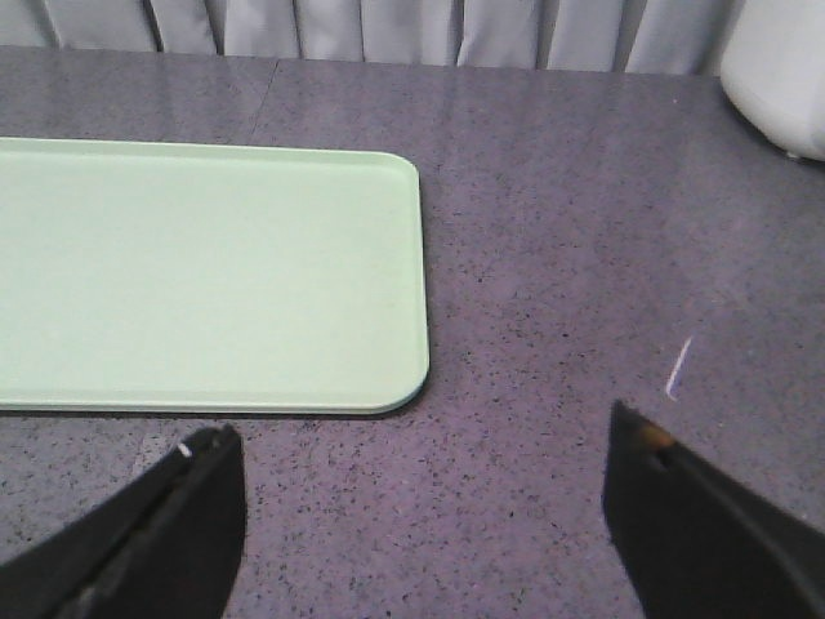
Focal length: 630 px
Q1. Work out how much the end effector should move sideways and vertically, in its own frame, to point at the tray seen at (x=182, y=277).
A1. 151 mm left; 63 mm down

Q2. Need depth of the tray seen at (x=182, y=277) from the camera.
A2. about 411 mm

